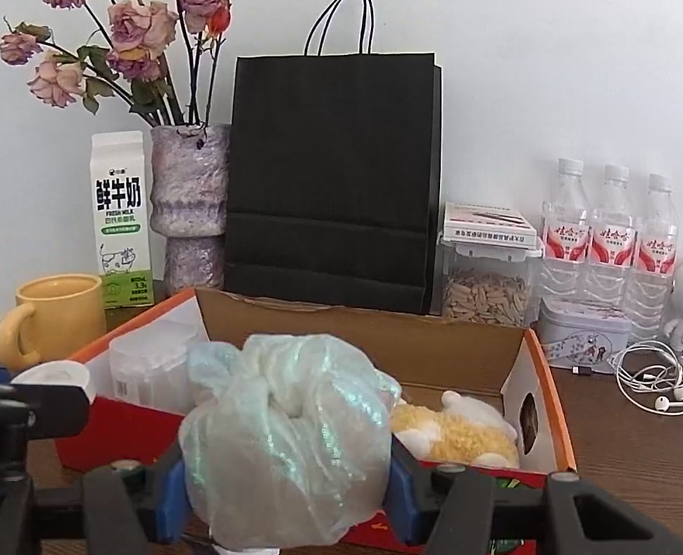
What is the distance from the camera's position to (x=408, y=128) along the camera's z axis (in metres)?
0.557

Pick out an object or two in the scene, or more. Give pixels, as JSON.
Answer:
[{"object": "knotted clear plastic bag", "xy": [288, 437]}]

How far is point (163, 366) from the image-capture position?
13.16 inches

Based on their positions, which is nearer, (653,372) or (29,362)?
(29,362)

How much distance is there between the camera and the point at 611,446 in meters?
0.387

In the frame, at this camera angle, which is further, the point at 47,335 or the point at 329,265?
the point at 329,265

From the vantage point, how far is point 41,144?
0.844 m

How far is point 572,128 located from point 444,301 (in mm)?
283

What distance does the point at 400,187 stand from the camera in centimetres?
57.7

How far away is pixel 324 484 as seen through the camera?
10.7 centimetres

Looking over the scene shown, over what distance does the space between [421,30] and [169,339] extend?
0.514m

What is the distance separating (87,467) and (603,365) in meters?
0.519

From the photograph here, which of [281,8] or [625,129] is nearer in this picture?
[625,129]

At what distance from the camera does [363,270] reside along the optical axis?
0.612 m

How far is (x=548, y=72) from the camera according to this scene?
0.599m

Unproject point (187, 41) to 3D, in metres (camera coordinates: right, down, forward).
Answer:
(-0.175, -0.284, 0.558)

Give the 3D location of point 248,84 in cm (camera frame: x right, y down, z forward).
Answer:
(-10.9, -24.0, 60.9)

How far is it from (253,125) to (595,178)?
43.5 centimetres
